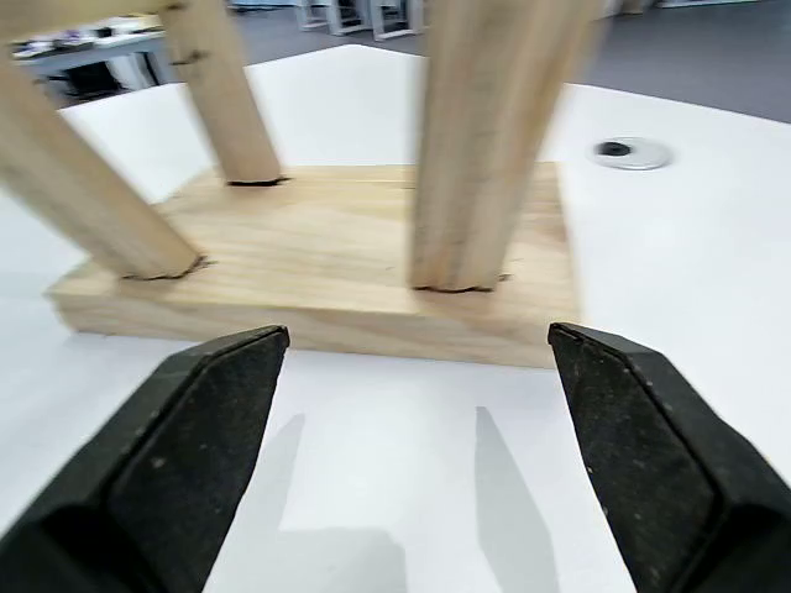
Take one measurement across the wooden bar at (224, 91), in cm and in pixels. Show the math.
Physical size: about 3.1 cm
Edges: (195, 101), (247, 84)
Apparent size = sqrt((247 - 195)^2 + (101 - 84)^2) = 55 px
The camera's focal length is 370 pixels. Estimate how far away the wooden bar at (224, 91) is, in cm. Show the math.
Distance = focal length * physical size / apparent size = 370 * 3.1 / 55 = 20.9 cm
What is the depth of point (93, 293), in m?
0.179
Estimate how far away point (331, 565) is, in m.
0.108
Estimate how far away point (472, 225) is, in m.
0.130
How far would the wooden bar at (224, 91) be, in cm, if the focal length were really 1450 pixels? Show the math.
Distance = focal length * physical size / apparent size = 1450 * 3.1 / 55 = 81.7 cm
